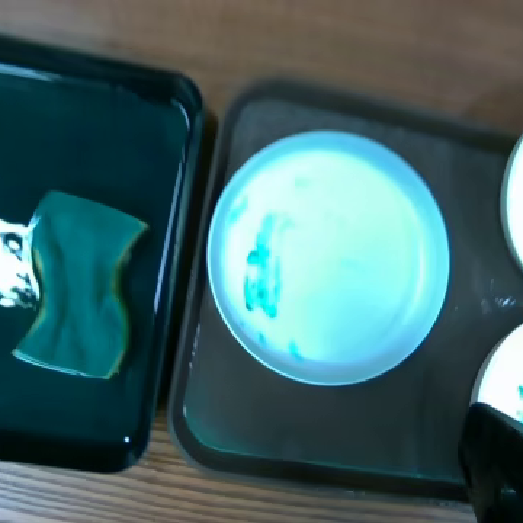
Which of the two, the green sponge or the white plate seen at (330, 237), is closer to the gripper's fingertips right now?
A) the white plate
B) the green sponge
B) the green sponge

Straight-line distance from the fingertips of the gripper to the smaller black tray seen at (365, 436): at most 200 millimeters?
A) No
B) Yes
A) No

